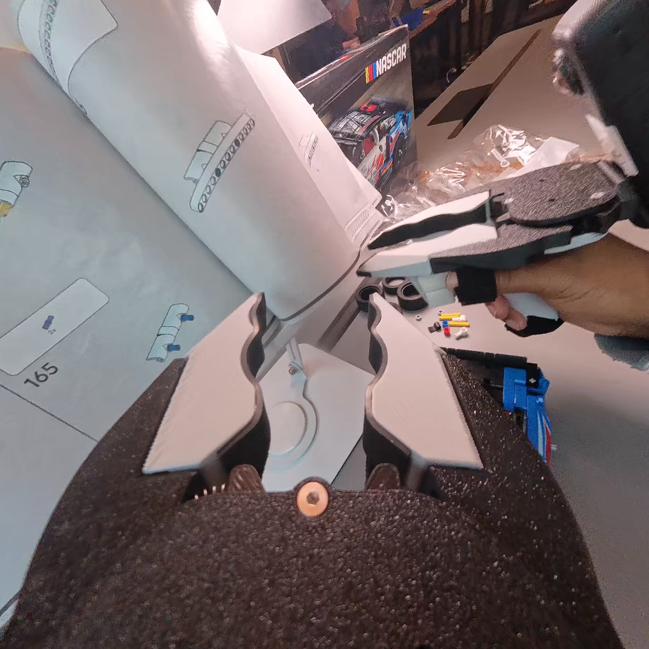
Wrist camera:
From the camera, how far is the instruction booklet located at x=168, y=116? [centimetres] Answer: 13.8 centimetres
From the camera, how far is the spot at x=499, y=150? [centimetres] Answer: 44.9 centimetres
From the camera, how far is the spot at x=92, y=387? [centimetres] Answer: 14.5 centimetres
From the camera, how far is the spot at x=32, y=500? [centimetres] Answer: 13.2 centimetres
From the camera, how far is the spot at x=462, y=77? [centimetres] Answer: 94.0 centimetres
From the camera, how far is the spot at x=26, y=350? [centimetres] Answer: 13.3 centimetres
